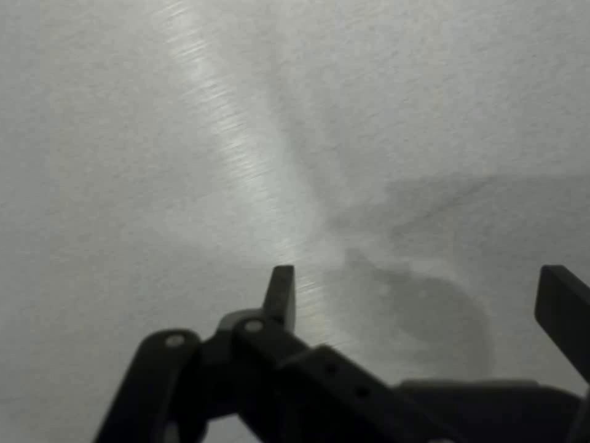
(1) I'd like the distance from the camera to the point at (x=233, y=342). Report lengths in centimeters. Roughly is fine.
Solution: 11 centimeters
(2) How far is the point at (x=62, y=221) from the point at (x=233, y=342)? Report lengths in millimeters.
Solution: 198 millimeters
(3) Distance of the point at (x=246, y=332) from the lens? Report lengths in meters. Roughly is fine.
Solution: 0.11 meters
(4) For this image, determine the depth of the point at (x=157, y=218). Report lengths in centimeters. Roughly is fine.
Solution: 26 centimeters
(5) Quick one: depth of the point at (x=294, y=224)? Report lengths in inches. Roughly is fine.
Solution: 10 inches
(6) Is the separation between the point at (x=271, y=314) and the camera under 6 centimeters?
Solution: No
